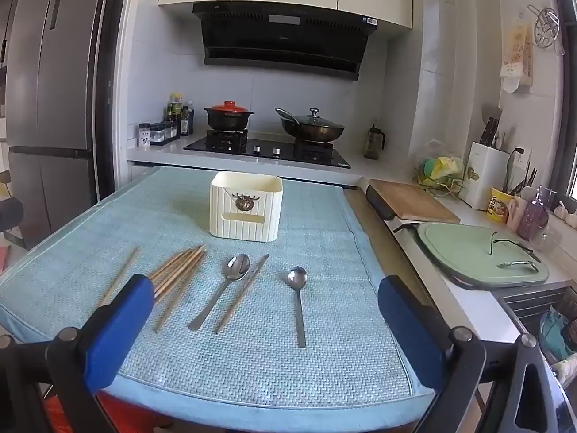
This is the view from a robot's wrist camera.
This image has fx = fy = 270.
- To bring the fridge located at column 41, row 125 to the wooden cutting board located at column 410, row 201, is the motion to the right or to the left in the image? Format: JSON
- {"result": "right"}
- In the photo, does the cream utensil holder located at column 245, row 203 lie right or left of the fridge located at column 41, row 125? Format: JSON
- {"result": "right"}
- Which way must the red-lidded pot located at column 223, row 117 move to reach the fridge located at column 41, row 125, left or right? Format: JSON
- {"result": "left"}
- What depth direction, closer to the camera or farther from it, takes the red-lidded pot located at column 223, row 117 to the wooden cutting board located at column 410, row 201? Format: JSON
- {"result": "closer"}
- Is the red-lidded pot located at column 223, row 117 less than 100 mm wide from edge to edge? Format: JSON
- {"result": false}
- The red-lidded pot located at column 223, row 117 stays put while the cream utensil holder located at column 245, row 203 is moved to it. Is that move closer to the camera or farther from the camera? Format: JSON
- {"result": "farther"}
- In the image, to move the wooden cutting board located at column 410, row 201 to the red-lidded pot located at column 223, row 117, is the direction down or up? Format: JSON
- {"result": "up"}
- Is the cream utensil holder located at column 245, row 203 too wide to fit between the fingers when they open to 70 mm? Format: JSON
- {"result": true}
